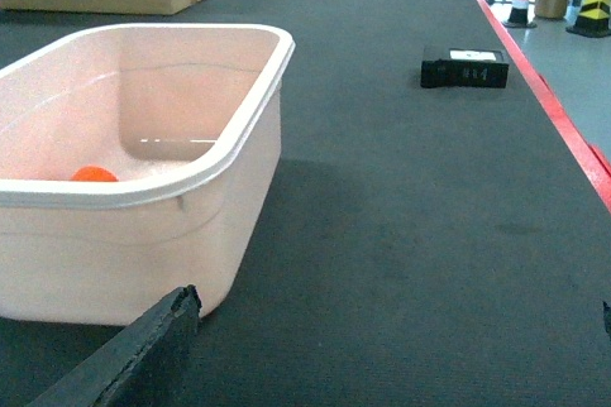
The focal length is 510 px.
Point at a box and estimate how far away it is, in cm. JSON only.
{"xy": [463, 70], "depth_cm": 81.4}
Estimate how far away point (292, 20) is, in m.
1.185
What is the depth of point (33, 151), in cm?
44.9
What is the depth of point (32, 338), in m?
0.373
